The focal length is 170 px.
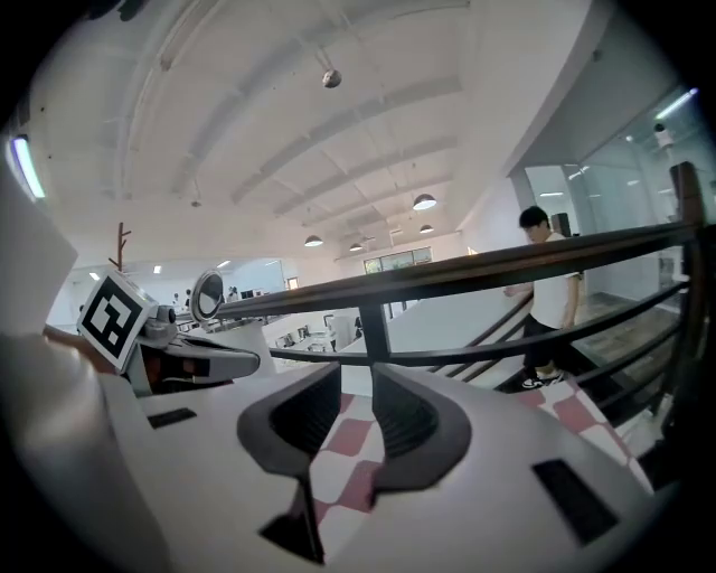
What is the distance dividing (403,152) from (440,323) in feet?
12.408

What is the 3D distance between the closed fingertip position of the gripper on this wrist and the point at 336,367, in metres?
0.010

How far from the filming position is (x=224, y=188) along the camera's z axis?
121.12 inches

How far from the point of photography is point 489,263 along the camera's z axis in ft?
0.953

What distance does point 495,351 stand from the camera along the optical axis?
313 millimetres

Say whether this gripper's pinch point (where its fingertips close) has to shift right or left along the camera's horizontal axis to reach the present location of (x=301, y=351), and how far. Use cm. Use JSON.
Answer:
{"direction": "left", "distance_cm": 19.9}

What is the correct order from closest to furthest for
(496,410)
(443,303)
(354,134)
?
(496,410) < (443,303) < (354,134)

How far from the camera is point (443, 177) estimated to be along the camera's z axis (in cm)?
398.5

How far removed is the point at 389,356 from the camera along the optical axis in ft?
1.371

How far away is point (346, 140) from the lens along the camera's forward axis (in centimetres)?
280.7

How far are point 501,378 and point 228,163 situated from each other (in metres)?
5.568

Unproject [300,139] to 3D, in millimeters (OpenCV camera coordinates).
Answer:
(-1139, -2808, 2614)

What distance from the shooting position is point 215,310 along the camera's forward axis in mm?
353

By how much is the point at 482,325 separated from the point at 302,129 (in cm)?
412.2

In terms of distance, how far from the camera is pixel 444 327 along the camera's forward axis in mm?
1734

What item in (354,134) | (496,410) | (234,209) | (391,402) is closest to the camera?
(496,410)

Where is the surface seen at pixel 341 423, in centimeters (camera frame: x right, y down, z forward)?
(-3.5, 28.9, 28.6)

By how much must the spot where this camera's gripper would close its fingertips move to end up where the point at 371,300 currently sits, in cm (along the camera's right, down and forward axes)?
(3.9, -1.0, 30.0)

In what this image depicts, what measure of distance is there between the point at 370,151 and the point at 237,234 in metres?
3.892

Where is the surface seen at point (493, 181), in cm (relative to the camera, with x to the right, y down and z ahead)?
(234.4, -175.3, 219.8)

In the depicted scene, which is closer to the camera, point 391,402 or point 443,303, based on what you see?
point 391,402

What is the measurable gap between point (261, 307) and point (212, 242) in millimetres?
4195

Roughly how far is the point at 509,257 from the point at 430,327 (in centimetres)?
170.9

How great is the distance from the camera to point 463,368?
63.58 inches

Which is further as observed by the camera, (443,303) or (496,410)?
(443,303)

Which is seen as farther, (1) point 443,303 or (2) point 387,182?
(2) point 387,182

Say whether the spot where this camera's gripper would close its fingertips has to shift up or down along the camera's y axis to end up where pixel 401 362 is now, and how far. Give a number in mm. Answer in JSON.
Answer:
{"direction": "down", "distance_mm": 152}
